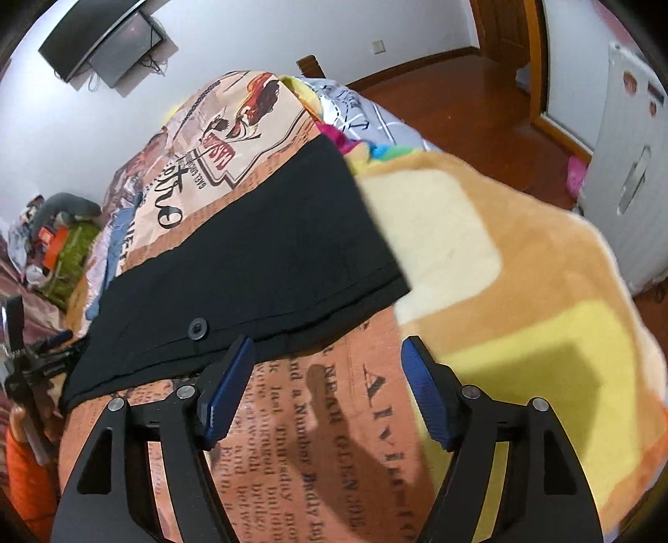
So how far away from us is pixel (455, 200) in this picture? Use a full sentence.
From the viewpoint of this photo, pixel (455, 200) is 0.146 metres away.
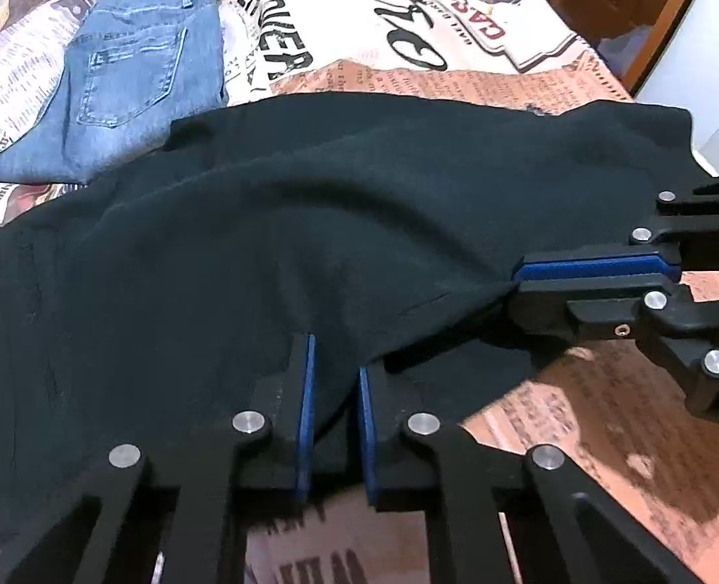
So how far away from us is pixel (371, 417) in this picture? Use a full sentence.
From the viewpoint of this photo, pixel (371, 417) is 0.088 metres away.
